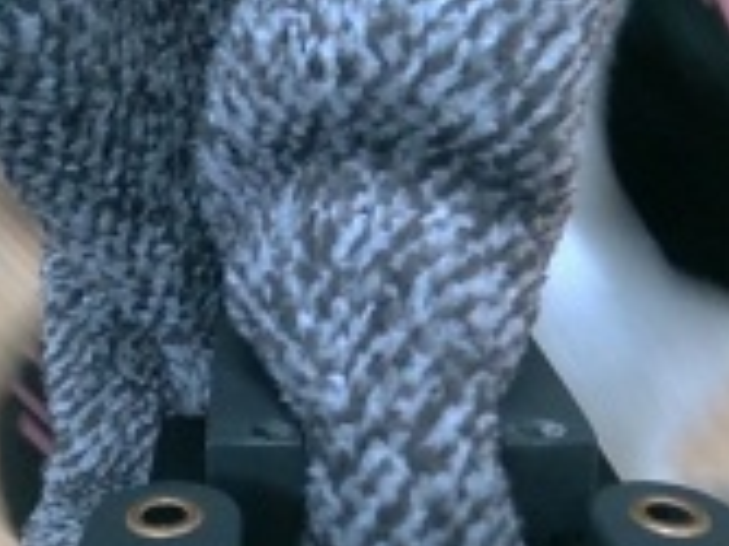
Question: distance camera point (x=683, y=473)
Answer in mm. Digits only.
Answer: 230

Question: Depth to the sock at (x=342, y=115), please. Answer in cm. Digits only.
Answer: 8.2

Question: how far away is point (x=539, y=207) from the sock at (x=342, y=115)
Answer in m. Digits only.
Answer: 0.020

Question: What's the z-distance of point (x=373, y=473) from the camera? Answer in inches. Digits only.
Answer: 2.9

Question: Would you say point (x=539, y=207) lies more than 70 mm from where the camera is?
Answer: yes

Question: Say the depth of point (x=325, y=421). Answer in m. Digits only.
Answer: 0.077

